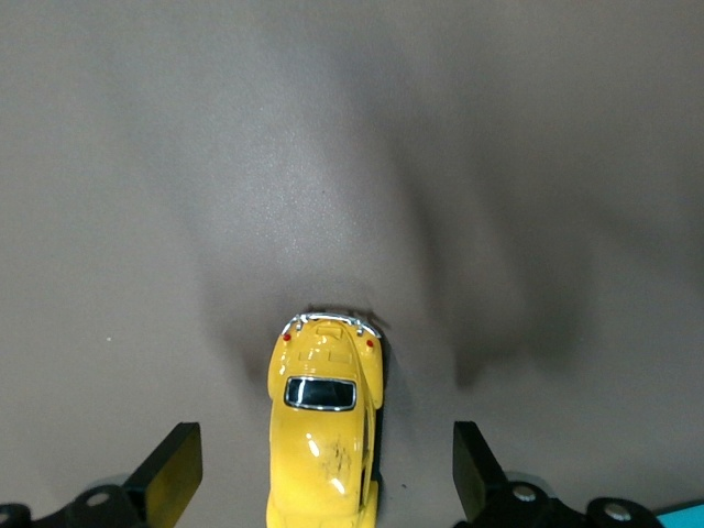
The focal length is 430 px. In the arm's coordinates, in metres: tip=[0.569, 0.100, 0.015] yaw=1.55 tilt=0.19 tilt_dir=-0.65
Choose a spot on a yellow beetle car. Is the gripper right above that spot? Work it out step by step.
Yellow beetle car: at (326, 380)
Where the gripper would land: (328, 430)
Gap right in the image ≈ 0.001 m
Gap up in the image ≈ 0.025 m
Image right, in the arm's axes = (cos(yaw), sin(yaw)) = (cos(1.55), sin(1.55)) = (0.021, 1.000)
Image up, in the arm's axes = (-sin(yaw), cos(yaw)) = (-1.000, 0.021)
Move = gap right × image right + gap up × image up = 0.001 × (0.021, 1.000) + 0.025 × (-1.000, 0.021) = (-0.025, 0.002) m
Target = tip + move = (0.569, 0.100) + (-0.025, 0.002) = (0.544, 0.102) m
Length of the move = √((-0.025)² + 0.002²) = 0.025 m
Lined up (within 0.02 m)? 0.025 ≥ 0.02, so no
